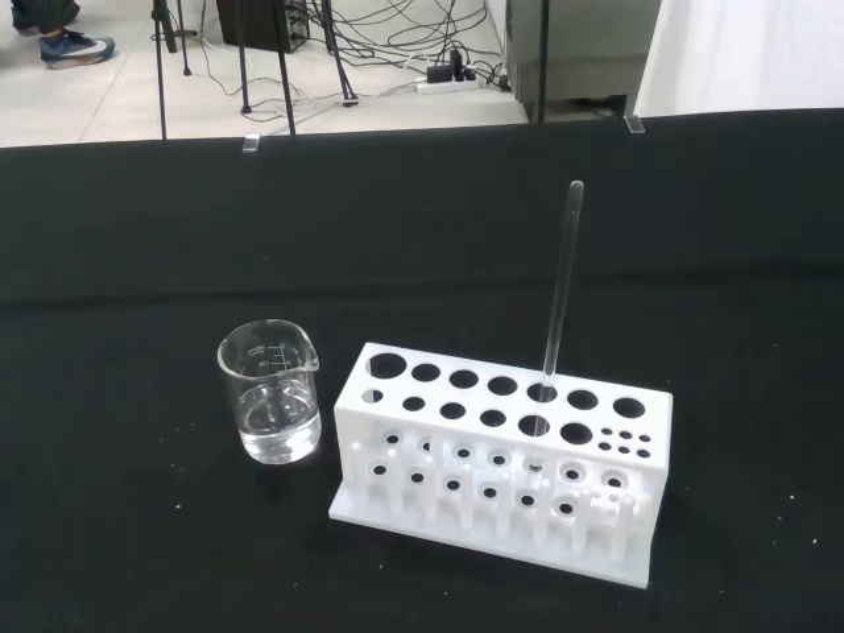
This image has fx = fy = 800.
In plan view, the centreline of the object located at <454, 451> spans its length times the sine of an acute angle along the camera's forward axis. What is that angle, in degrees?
17 degrees.
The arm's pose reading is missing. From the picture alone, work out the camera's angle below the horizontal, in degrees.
40 degrees.
